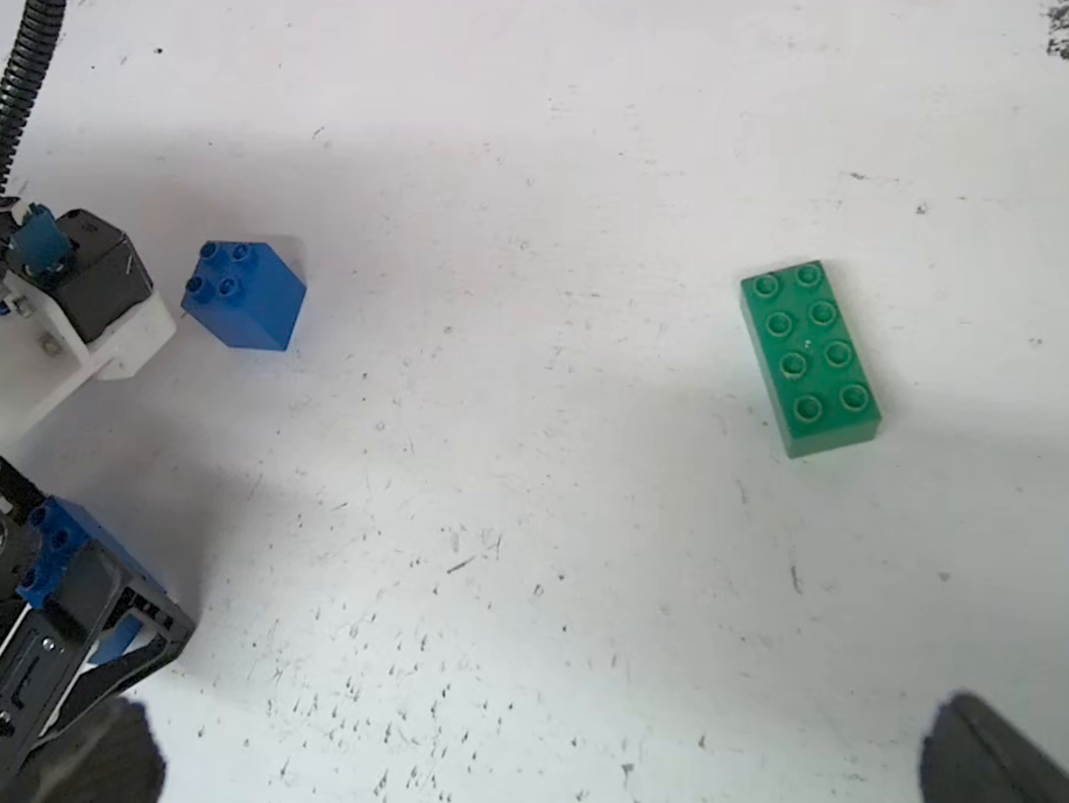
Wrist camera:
### If the camera panned left, would the green oblong studded brick located at <797, 323>'s distance from the centre of the view grow?
yes

### Which way would you flick the small blue brick located at <246, 294>, right or left from the camera's view, to widen its gap to the green oblong studded brick located at <797, 323>?
left

### Is more or less of the small blue brick located at <246, 294> found on the photo's right half than on its left half?
less

